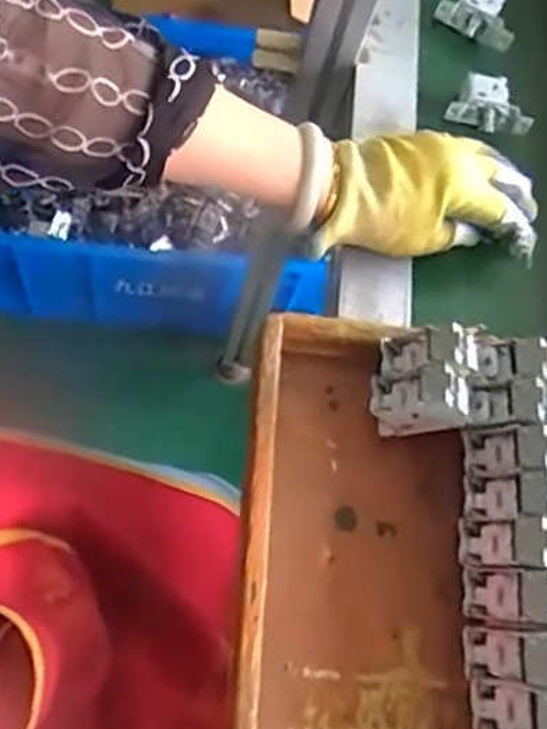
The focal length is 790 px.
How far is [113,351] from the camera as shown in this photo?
1.249 metres

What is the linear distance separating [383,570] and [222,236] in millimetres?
781

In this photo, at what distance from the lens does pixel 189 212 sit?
3.691ft

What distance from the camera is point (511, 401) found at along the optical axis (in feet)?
1.392

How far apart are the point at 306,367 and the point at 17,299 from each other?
84.3 centimetres

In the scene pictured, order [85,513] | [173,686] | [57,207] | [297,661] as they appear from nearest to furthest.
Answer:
[297,661]
[85,513]
[173,686]
[57,207]

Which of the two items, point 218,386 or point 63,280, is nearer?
point 63,280

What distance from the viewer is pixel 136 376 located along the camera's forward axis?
49.58 inches

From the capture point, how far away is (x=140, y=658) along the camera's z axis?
1.986ft

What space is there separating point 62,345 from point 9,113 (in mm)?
850

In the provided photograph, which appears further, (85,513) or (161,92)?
(85,513)

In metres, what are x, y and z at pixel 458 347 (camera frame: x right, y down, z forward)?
(0.096, -0.009, 0.413)

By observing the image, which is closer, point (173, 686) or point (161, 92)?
point (161, 92)

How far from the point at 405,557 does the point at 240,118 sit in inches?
10.60

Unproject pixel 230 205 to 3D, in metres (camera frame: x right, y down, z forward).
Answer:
(-0.062, -0.231, 1.137)

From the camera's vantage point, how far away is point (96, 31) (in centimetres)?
40.6

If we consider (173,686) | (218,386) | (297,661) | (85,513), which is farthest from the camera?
(218,386)

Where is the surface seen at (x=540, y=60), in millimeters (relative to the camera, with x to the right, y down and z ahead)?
(220, -249, 638)

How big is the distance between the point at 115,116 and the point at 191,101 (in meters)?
0.044

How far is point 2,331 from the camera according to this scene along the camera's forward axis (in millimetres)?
1216

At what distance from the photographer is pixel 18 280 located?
1.134 metres

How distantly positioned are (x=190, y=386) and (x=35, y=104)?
0.876 meters

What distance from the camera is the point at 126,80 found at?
0.419 metres
